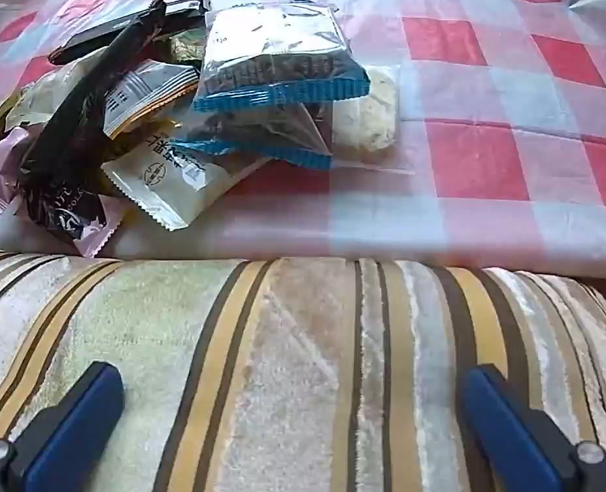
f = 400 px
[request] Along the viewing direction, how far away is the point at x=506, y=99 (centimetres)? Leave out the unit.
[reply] 22.7
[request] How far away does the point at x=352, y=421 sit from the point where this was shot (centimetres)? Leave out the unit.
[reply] 10.0
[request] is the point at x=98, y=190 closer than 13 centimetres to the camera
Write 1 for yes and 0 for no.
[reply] 0
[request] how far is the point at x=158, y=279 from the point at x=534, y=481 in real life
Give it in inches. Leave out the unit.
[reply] 5.5
